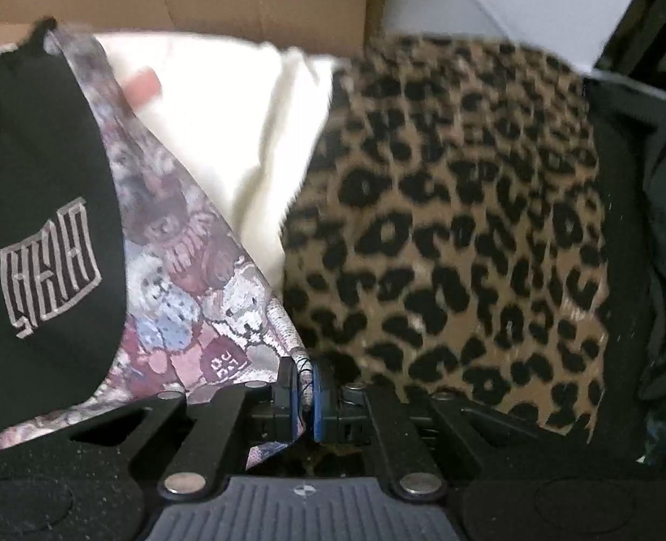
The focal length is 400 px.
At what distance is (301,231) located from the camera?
20.3 centimetres

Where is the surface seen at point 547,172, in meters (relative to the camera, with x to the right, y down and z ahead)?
(0.138, -0.063, 0.227)

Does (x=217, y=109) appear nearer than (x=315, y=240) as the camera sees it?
No

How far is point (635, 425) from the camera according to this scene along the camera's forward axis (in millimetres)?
208

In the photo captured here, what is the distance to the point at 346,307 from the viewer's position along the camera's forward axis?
19.8 centimetres

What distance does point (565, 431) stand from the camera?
0.586ft

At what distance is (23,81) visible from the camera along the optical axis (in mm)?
283

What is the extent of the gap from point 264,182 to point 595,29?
12.31 inches

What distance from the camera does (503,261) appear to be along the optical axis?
0.200 metres

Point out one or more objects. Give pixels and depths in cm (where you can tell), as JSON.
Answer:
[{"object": "pale outlined logo", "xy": [47, 268], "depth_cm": 22.8}, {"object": "leopard-print cloth", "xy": [462, 241], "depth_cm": 19.4}, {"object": "bear-print cloth", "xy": [182, 273]}]

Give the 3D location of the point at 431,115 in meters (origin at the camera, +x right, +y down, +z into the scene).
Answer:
(0.059, -0.092, 0.222)

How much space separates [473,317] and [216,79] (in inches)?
11.48

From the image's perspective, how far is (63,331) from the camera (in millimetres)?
216

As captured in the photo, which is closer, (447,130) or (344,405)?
(344,405)

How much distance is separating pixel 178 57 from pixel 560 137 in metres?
0.349

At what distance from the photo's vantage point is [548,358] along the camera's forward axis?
0.645ft

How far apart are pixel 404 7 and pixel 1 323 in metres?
0.405

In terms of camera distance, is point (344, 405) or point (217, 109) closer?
point (344, 405)
